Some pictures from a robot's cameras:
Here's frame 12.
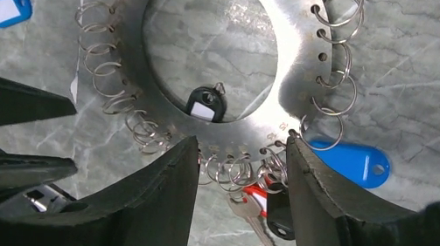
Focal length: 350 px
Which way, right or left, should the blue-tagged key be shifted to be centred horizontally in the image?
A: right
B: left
B
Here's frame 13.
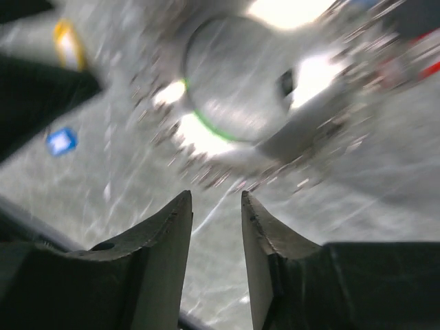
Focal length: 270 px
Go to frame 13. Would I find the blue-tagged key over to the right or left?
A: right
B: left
B
